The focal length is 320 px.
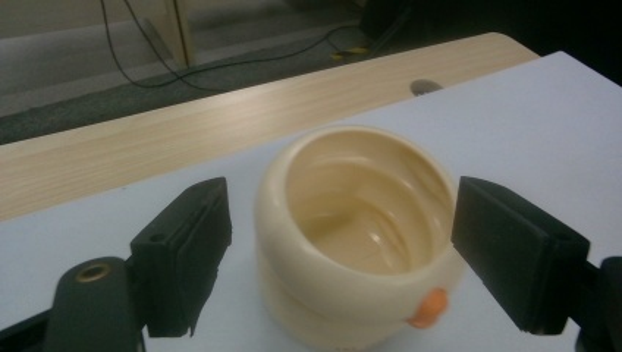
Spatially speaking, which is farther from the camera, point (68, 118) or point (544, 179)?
point (68, 118)

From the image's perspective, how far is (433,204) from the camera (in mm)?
170

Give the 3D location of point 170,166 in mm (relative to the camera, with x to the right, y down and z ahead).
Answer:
(-127, -9, 287)

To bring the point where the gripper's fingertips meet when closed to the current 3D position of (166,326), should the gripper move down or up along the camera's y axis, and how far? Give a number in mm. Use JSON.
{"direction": "down", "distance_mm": 25}

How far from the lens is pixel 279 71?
138.7cm

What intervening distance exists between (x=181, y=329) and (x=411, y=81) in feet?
1.342

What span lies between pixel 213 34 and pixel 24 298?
152.7 cm

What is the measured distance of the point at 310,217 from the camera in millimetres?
230

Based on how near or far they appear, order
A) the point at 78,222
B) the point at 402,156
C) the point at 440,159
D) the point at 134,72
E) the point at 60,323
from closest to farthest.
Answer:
the point at 60,323, the point at 402,156, the point at 78,222, the point at 440,159, the point at 134,72

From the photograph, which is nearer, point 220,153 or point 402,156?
point 402,156

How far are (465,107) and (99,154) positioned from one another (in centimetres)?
37.5

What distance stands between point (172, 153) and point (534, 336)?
1.048 feet

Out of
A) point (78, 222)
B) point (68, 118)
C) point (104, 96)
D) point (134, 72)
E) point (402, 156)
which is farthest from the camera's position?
point (134, 72)

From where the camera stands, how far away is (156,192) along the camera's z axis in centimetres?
24.2

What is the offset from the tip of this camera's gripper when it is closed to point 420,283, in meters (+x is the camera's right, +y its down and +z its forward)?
(0.033, 0.034, 0.010)

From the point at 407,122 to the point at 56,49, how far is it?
1.553 m

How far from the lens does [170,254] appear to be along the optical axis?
0.064m

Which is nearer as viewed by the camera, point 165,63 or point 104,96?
point 104,96

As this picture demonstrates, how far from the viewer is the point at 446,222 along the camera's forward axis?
0.524ft

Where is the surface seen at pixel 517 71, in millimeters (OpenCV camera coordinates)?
(272, -139, 417)

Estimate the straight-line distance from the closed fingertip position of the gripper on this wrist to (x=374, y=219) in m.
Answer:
0.115

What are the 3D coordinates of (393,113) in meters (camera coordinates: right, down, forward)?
(0.086, -0.065, 0.333)

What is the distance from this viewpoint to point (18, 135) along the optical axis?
3.391 ft

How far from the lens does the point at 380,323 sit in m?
0.127

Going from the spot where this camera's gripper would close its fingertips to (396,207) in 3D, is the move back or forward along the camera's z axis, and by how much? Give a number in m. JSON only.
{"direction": "forward", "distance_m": 0.082}

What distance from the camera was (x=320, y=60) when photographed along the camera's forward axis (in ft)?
4.811

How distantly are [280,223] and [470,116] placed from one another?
0.295 m
